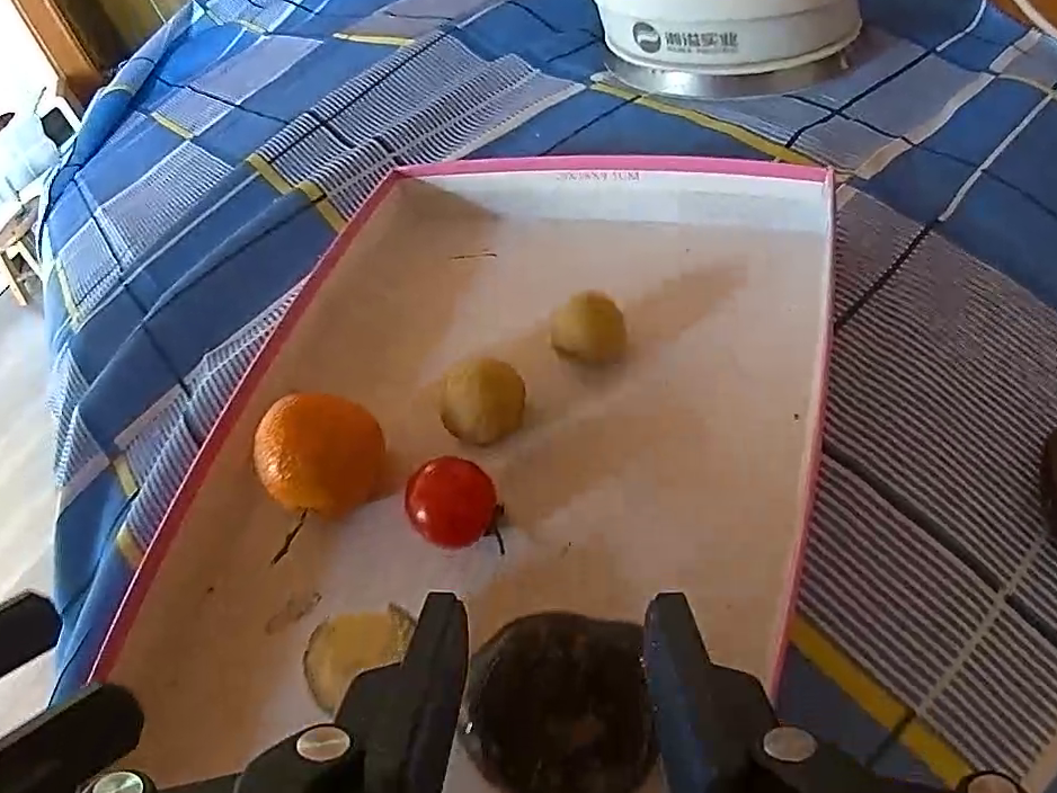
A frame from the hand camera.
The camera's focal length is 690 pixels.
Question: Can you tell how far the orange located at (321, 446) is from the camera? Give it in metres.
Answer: about 0.196 metres

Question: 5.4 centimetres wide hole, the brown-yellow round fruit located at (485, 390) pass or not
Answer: yes

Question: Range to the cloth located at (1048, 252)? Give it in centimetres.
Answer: about 21.3 centimetres

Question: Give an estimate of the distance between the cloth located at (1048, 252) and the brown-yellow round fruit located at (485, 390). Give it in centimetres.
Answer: about 22.0 centimetres

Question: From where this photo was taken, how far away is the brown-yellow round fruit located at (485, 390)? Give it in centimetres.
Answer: about 20.8 centimetres

